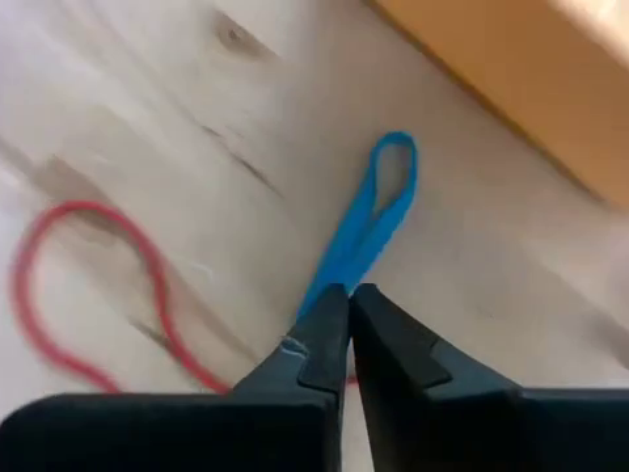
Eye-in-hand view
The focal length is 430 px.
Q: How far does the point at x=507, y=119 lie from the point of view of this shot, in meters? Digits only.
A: 0.127
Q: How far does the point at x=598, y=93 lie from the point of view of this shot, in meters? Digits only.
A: 0.080
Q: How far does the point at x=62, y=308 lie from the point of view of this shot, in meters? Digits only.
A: 0.128
